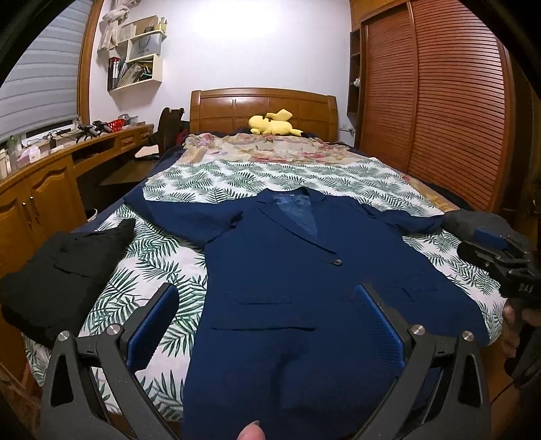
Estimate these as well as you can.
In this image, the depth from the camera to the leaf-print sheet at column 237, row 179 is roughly 74.1 cm.
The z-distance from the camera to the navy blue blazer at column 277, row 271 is 31.2 cm.
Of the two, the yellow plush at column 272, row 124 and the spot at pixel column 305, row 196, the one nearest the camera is the spot at pixel column 305, row 196.
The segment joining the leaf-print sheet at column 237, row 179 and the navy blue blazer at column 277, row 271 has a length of 50.6 cm.
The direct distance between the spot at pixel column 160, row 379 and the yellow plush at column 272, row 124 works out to 179.2 cm.
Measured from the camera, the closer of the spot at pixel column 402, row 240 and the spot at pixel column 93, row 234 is the spot at pixel column 93, row 234.
